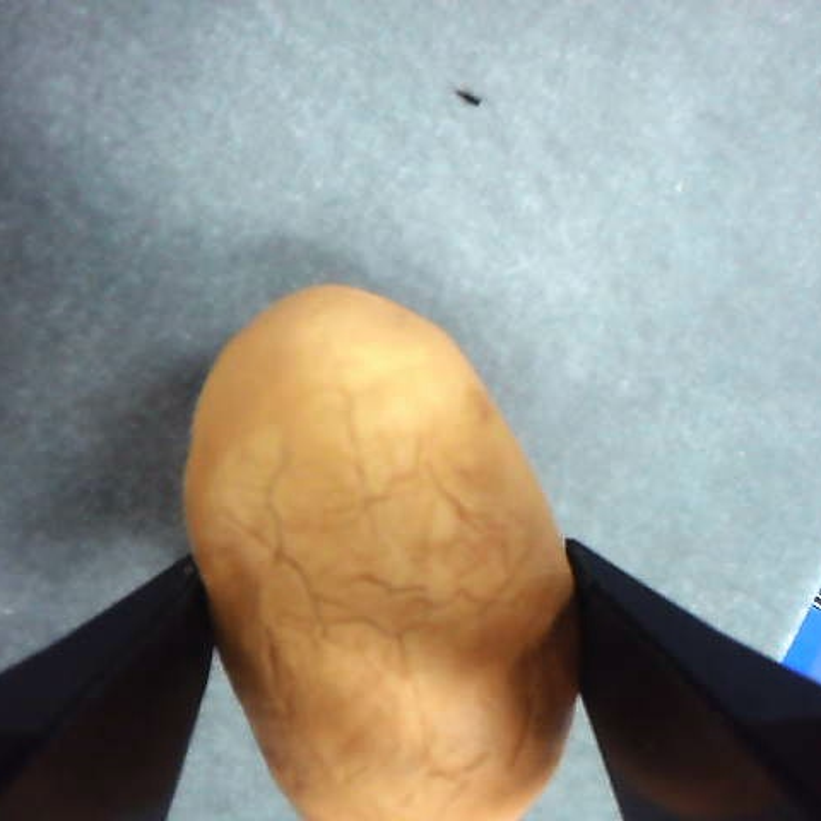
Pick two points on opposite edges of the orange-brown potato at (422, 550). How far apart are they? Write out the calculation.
Physical span ≈ 5.1 cm
Edges: (212, 609), (551, 515)
Apparent span = √((551 - 212)² + (609 - 515)²) = 352 px
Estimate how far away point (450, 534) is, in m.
0.103
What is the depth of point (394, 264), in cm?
15.8
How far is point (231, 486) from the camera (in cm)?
10.7
